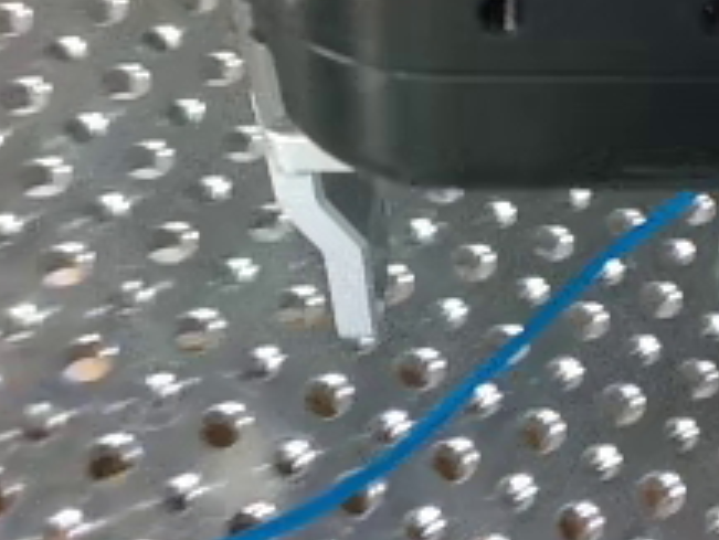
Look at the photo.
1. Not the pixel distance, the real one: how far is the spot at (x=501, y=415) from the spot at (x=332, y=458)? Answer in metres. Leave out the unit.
0.036
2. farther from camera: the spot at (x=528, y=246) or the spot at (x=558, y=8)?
spot at (x=528, y=246)
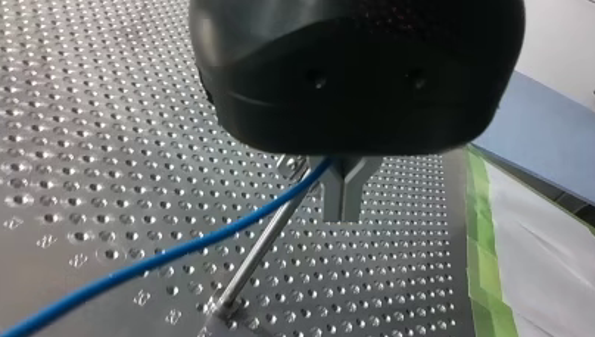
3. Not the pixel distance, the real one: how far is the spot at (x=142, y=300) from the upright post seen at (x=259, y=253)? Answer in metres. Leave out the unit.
0.069
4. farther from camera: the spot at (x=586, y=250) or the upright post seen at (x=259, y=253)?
spot at (x=586, y=250)
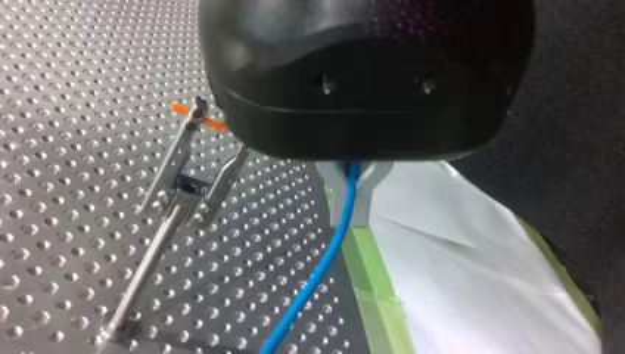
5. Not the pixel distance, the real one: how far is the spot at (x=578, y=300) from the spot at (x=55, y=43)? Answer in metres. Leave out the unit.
0.744
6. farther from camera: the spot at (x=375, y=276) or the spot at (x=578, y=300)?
spot at (x=578, y=300)
